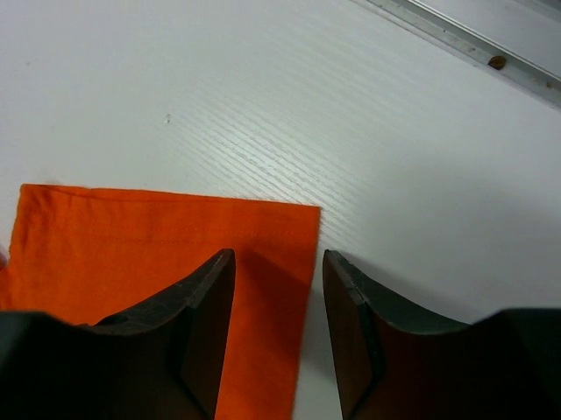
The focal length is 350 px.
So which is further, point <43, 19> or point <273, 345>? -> Point <43, 19>
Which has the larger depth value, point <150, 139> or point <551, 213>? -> Point <150, 139>
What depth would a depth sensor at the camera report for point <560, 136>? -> 13.2 centimetres
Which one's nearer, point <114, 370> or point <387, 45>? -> Point <114, 370>
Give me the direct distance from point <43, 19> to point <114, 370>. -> 22.3 centimetres
